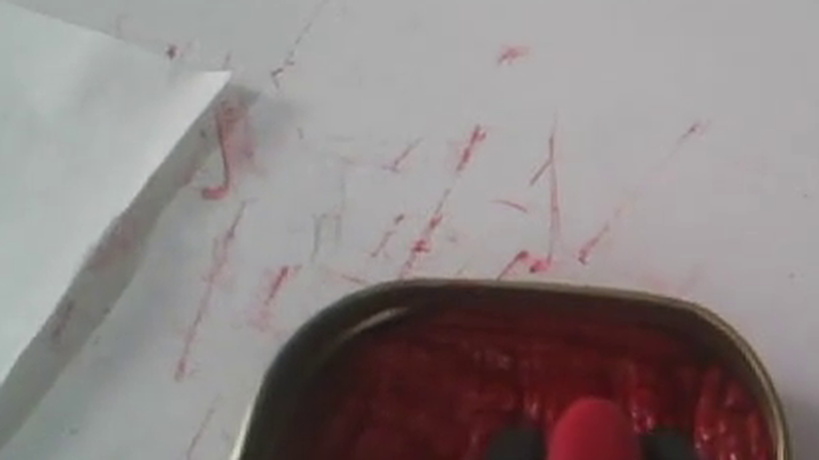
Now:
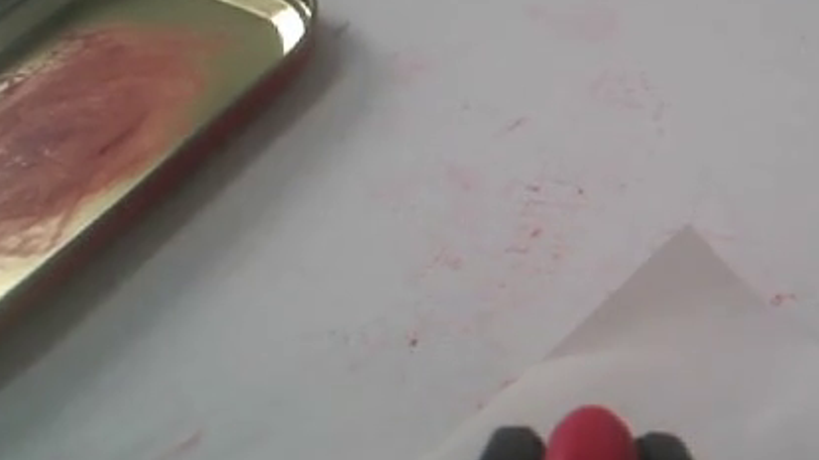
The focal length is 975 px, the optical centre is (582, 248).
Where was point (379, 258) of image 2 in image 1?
out of view
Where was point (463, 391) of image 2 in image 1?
out of view
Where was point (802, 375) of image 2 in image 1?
[22, 12]
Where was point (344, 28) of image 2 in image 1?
out of view
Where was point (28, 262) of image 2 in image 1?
out of view
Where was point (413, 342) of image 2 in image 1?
out of view
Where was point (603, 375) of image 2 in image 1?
out of view
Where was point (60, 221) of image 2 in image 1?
out of view
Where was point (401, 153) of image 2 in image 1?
out of view
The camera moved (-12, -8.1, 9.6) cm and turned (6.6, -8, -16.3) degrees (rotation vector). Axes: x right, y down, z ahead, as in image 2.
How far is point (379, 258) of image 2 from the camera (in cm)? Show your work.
In image 1: out of view, so can't triangulate
Depth ≈ 19.0 cm
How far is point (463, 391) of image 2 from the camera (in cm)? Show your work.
In image 1: out of view, so can't triangulate
Depth ≈ 16.9 cm
